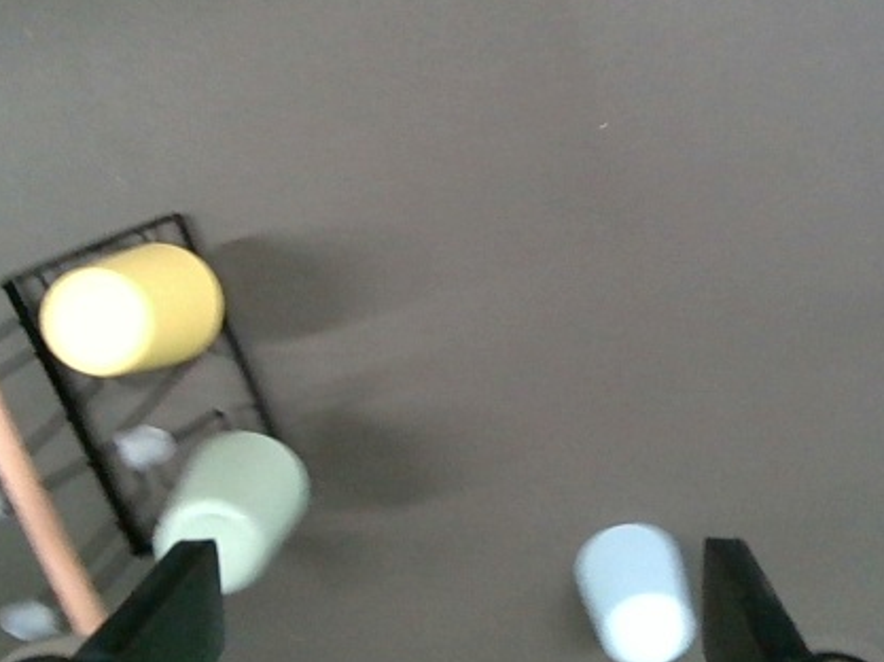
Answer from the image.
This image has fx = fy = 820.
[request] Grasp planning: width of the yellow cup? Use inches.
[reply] About 2.5 inches
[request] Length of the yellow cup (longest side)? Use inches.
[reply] About 4.3 inches
